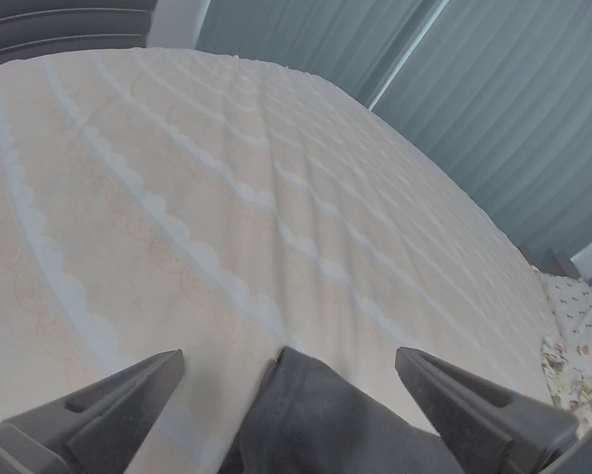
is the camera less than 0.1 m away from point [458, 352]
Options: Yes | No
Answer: No
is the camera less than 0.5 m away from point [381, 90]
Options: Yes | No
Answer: No
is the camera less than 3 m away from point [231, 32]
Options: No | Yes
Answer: Yes
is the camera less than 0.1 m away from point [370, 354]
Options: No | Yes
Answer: No
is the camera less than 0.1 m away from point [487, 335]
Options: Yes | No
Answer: No
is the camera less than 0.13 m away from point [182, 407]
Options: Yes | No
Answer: Yes
